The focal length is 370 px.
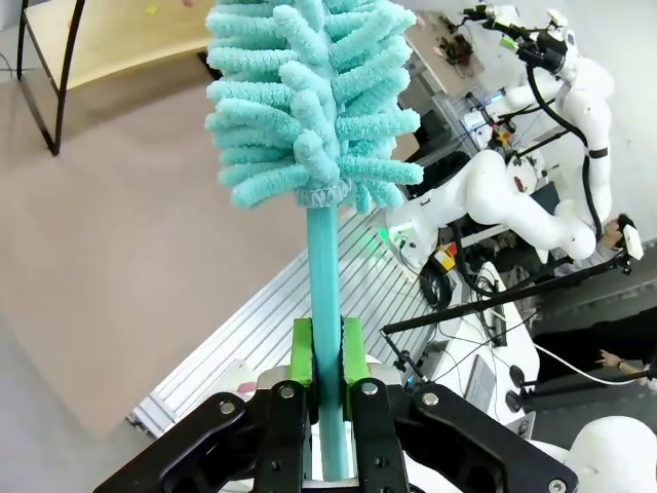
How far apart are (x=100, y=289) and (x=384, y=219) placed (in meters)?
0.877

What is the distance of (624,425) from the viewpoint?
10.21 inches

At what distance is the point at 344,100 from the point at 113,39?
1.747ft

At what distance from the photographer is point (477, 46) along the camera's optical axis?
290.0 cm

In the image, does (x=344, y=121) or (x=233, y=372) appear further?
(x=233, y=372)

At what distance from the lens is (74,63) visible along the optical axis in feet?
1.245

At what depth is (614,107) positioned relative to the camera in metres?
2.515

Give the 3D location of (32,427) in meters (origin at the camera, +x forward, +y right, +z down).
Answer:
(0.410, -0.477, 0.282)

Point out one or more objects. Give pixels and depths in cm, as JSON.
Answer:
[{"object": "duster", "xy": [308, 103], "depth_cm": 9.3}]

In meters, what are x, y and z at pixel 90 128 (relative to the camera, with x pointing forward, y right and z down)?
(0.530, -0.415, -0.214)

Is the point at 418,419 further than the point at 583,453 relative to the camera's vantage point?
No

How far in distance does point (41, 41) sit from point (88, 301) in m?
0.392

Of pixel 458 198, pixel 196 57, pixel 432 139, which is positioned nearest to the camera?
pixel 196 57

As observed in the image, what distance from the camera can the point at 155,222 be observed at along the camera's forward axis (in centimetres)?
57.4

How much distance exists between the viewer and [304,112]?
3.70 inches

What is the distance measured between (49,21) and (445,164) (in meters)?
2.576

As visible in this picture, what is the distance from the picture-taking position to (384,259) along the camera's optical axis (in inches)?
44.48

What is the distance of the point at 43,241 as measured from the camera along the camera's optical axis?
1.449 feet
